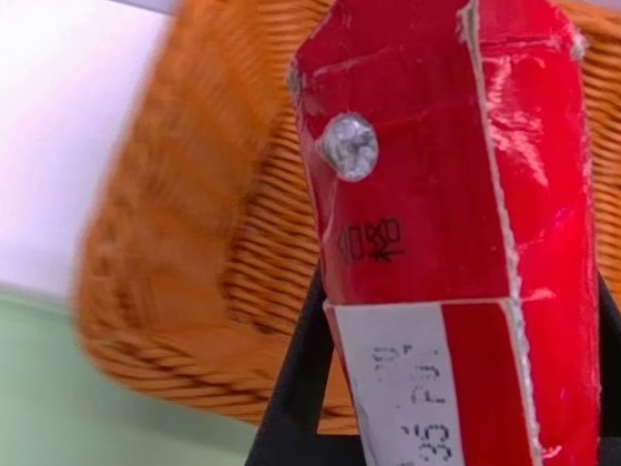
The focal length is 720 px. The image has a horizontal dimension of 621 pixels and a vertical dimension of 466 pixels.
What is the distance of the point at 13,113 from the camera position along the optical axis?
37.4 cm

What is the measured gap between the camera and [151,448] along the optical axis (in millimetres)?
313

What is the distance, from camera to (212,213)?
32.3 cm

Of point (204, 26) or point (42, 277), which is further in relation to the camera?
point (42, 277)

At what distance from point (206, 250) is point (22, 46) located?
6.43 inches

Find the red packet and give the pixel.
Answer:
(418, 171)

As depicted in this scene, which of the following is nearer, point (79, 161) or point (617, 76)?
point (617, 76)

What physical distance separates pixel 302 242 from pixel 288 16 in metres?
0.104

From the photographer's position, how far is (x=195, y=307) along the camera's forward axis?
301 millimetres

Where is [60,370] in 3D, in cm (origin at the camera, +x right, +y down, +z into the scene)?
(-10.8, 6.0, 32.3)

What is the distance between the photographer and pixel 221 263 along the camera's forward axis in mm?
332

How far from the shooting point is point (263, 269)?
13.30 inches

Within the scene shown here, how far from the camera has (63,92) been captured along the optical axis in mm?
380

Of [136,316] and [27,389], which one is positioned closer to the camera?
[136,316]

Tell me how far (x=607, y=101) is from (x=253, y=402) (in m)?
0.216

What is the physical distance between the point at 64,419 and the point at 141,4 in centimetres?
21.9

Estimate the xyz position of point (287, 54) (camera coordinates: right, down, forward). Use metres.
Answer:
(-0.010, -0.085, 0.347)

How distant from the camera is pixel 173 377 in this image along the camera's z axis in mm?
241
